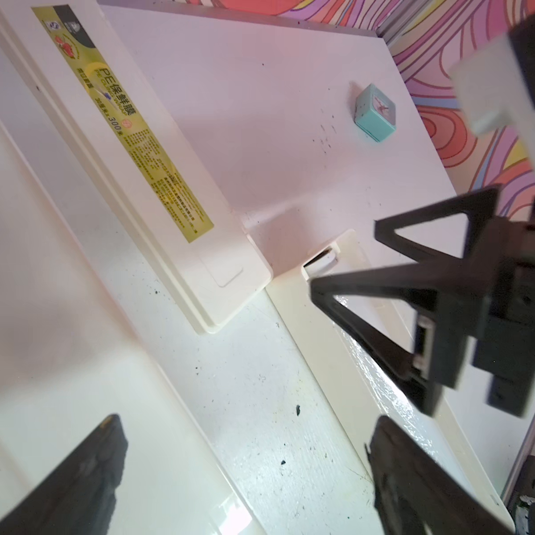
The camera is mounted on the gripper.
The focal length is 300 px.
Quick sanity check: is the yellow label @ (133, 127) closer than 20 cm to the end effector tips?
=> No.
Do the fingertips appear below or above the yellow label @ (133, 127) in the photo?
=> Below.
